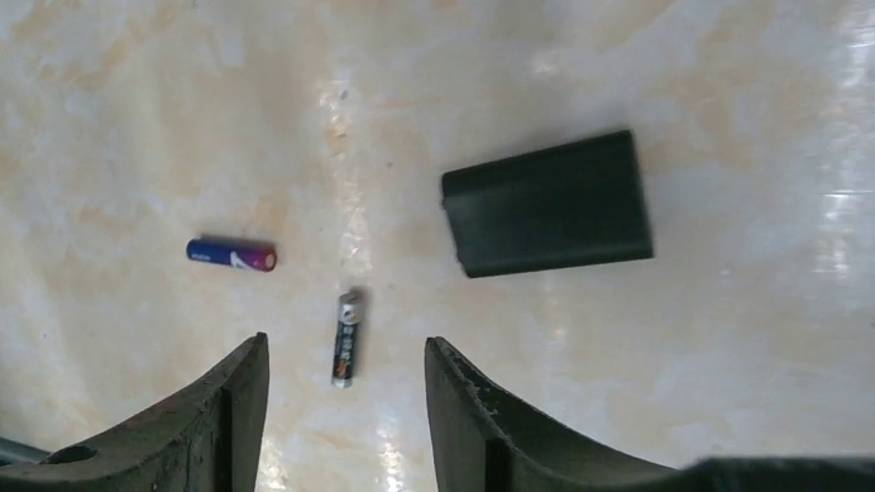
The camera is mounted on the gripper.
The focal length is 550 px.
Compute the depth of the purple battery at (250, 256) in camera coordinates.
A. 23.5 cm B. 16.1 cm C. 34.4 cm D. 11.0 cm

A

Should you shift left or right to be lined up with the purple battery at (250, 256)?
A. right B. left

B

